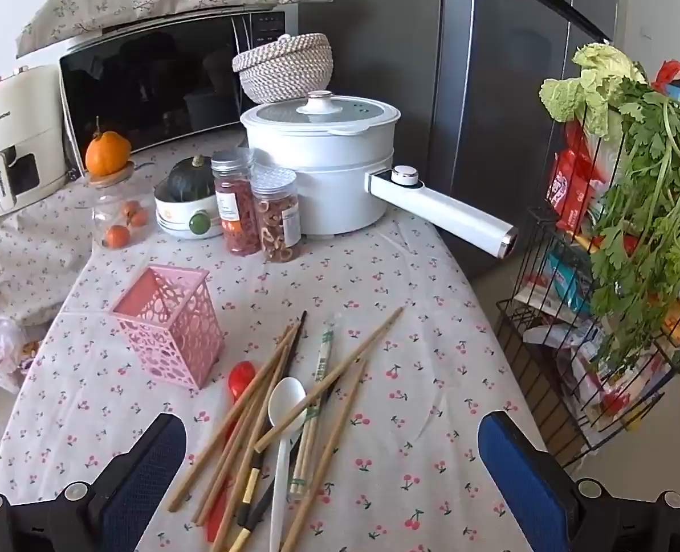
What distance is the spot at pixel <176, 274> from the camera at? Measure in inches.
12.4 inches.
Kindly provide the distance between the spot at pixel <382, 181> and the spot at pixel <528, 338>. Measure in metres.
0.321 metres.
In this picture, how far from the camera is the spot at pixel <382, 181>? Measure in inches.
17.8 inches.
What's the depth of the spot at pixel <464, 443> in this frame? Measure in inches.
10.8 inches.
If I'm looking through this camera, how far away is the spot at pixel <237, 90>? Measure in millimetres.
624 millimetres.
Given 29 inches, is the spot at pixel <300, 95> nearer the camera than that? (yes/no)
Yes.
